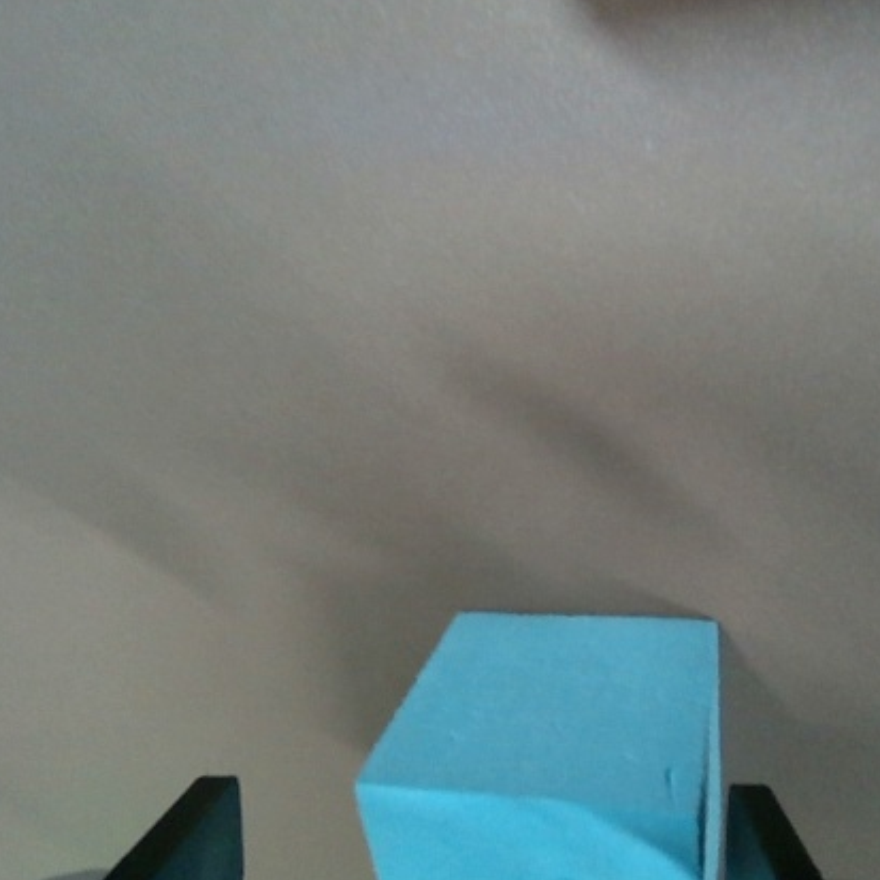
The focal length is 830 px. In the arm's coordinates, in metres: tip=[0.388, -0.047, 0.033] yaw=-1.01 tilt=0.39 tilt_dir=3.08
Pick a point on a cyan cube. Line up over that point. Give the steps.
Cyan cube: at (552, 825)
Where the gripper would land: (485, 826)
Offset right in the image ~ 0.017 m
Offset up in the image ~ 0.018 m
Image right, in the arm's axes = (cos(yaw), sin(yaw)) = (cos(-1.01), sin(-1.01)) = (0.532, -0.847)
Image up, in the arm's axes = (-sin(yaw), cos(yaw)) = (0.847, 0.532)
Move = offset right * image right + offset up * image up = 0.017 * (0.532, -0.847) + 0.018 * (0.847, 0.532) = (0.024, -0.005) m
Goal = tip + move = (0.388, -0.047) + (0.024, -0.005) = (0.412, -0.052) m
Distance to move = sqrt(0.024**2 + (-0.005)**2) = 0.025 m
Lined up to begin with (within 0.02 m)? 0.025 >= 0.02, so no
